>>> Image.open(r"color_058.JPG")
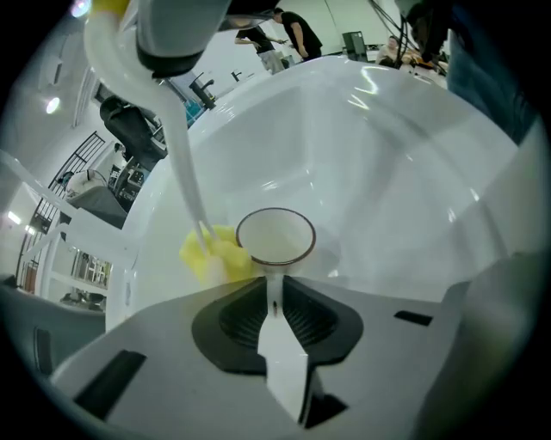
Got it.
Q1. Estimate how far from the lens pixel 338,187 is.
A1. 18.4 cm

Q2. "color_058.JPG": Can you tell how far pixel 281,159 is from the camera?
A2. 23.4 cm

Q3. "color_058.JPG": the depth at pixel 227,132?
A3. 19.5 cm

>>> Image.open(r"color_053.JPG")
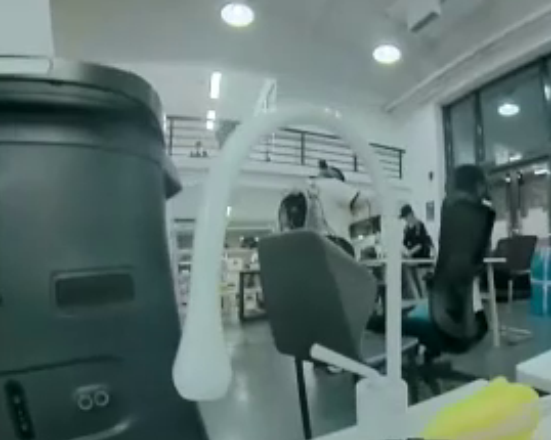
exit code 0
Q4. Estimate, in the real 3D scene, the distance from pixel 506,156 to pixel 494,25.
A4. 239.0 cm

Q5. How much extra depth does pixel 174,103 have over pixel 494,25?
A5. 175.2 cm

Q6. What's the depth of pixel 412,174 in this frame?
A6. 685.1 cm

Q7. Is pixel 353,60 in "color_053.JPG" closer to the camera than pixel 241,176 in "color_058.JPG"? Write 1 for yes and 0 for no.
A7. 0

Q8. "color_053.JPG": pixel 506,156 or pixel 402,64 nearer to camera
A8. pixel 506,156

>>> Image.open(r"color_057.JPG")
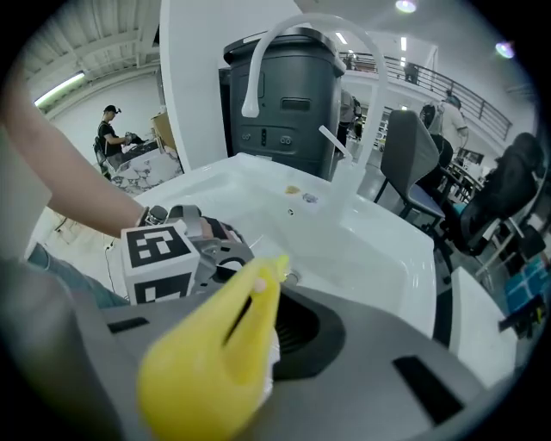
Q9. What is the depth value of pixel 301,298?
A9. 7.2 cm

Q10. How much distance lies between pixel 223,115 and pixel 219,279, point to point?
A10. 83.1 cm

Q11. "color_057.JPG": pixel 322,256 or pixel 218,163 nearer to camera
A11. pixel 322,256

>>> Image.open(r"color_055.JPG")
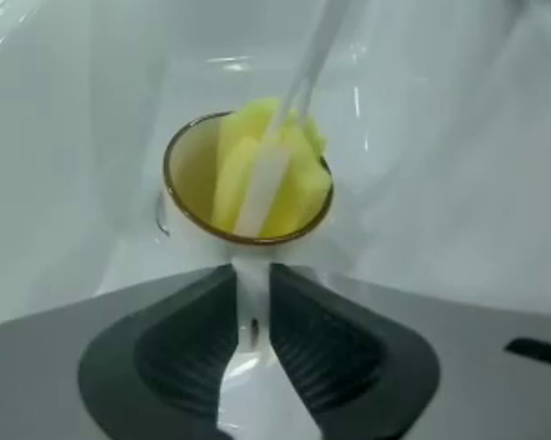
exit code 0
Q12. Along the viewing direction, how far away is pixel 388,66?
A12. 19.7 cm

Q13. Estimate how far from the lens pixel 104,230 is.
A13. 21.9 cm

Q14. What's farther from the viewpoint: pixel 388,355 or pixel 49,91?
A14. pixel 49,91

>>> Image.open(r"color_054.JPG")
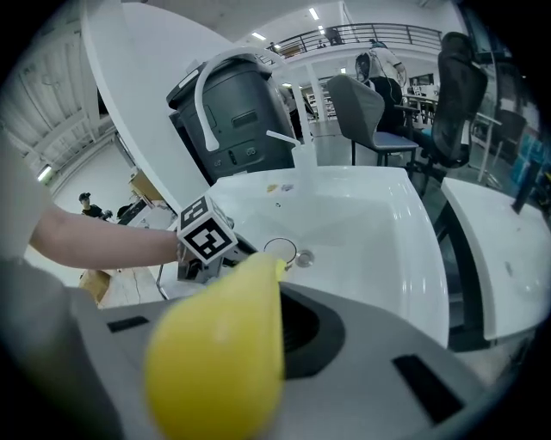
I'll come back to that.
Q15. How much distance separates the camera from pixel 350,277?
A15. 26.9 cm

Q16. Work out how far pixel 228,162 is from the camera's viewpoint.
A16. 69.2 cm

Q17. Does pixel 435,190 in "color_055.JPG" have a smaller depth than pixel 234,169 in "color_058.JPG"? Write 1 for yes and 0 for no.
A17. 1

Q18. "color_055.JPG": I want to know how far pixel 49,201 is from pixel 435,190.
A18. 28.1 cm

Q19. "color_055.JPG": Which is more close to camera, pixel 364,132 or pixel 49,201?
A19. pixel 49,201

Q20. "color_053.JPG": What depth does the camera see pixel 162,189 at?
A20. 62.4 cm

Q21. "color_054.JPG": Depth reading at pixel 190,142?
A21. 67.4 cm

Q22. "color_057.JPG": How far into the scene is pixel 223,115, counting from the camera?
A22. 60.4 cm

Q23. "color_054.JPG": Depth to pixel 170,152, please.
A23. 55.7 cm

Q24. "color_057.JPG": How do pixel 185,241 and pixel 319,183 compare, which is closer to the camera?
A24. pixel 185,241

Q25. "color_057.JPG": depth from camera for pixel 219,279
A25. 17.9 cm

